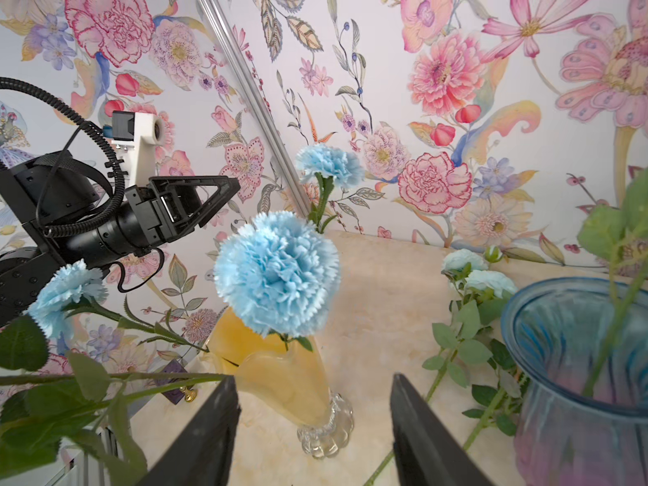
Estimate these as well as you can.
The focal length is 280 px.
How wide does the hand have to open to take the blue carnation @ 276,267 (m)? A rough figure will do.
0.07 m
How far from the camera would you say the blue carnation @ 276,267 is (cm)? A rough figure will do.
17 cm
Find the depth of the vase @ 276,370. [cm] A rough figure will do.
30 cm
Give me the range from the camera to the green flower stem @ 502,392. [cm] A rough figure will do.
34 cm
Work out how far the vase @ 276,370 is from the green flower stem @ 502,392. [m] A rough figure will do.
0.28 m
